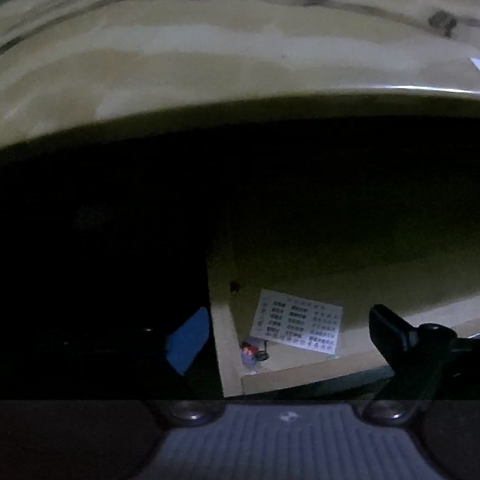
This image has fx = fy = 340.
true width of the printed card seen at column 296, row 321	2.1 inches
real length of the printed card seen at column 296, row 321	3.5 inches
the bench seen at column 296, row 51 z distance from camera	5.9 inches
the printed card seen at column 296, row 321 distance to camera	13.4 inches
